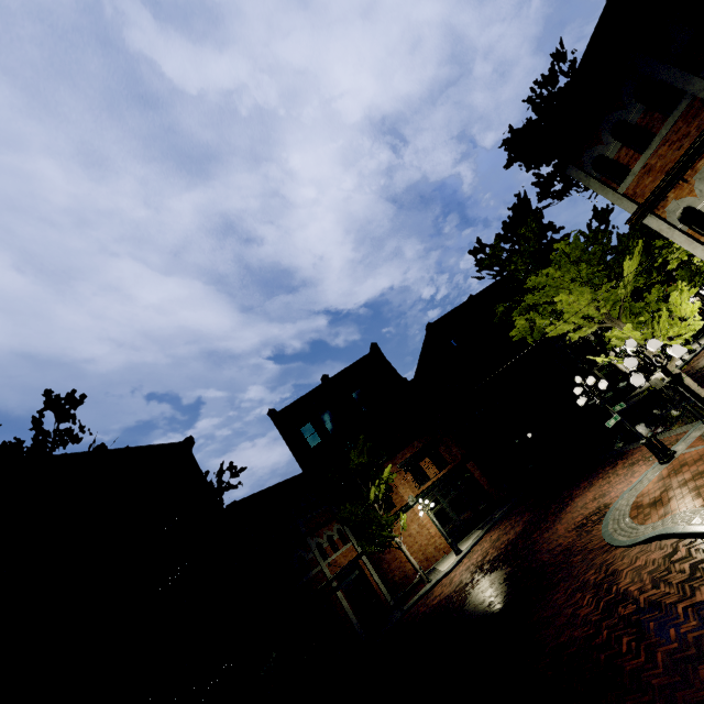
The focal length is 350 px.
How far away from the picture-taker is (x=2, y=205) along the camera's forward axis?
77.7 meters

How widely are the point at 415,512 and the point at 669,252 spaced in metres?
20.6

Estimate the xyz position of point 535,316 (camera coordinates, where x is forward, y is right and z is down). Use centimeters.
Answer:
(1362, 709, -138)

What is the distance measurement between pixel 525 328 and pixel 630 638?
9.79 m

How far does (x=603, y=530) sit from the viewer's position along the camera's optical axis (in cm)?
1068

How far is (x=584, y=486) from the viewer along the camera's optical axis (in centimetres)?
1600

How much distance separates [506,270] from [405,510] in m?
18.0

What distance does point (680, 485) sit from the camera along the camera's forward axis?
31.7ft

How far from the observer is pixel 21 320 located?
78000mm

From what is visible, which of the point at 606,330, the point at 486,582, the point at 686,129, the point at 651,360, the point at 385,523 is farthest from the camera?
the point at 606,330

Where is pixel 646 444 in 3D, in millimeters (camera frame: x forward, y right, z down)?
(11852, 9907, 3130)

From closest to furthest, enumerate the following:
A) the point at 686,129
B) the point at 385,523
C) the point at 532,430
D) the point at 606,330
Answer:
1. the point at 686,129
2. the point at 385,523
3. the point at 606,330
4. the point at 532,430

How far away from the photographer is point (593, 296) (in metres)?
11.9

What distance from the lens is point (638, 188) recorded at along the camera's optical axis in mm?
10148

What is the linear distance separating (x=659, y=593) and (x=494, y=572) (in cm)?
883

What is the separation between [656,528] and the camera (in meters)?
8.64

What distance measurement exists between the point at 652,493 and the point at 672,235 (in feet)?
24.9

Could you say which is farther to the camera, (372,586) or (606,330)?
(606,330)

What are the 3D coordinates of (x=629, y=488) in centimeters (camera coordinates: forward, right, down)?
(1202, 949, 468)

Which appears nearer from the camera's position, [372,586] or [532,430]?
[372,586]

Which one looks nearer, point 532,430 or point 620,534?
point 620,534

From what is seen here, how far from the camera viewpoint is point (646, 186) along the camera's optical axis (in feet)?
32.7

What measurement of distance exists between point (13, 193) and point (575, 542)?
379 ft
